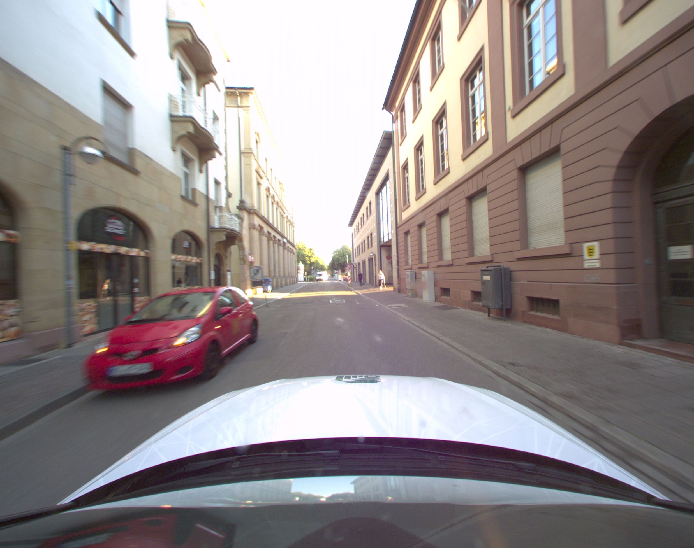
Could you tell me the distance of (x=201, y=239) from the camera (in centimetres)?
1375

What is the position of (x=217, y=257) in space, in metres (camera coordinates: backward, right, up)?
(-16.42, -7.68, 0.99)

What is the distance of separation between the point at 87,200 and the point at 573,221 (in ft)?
38.3

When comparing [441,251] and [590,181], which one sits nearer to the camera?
[590,181]

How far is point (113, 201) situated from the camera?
8195 millimetres

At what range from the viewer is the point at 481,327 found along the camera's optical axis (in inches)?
265

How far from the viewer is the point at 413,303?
496 inches

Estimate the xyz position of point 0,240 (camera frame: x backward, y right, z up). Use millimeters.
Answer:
(-5583, -6873, 654)

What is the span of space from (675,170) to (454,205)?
596 centimetres

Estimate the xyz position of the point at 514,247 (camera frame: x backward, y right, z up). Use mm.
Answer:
(-7240, 4546, 696)

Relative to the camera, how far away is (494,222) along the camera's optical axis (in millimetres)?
8084

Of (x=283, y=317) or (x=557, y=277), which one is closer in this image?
(x=557, y=277)

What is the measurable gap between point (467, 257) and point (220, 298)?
8.11m

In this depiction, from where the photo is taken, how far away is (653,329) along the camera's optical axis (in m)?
4.69

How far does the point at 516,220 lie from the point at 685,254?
10.0ft

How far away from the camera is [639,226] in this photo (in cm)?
471

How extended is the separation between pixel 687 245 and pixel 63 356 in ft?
41.5

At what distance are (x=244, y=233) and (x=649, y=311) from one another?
901 inches

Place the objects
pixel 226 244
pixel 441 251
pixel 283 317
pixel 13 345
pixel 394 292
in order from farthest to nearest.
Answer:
pixel 394 292 > pixel 226 244 > pixel 441 251 > pixel 283 317 > pixel 13 345

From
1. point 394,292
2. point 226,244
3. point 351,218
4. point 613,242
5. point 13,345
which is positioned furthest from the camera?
point 351,218

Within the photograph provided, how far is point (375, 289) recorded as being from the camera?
24028mm

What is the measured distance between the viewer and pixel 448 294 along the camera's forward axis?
1137 centimetres
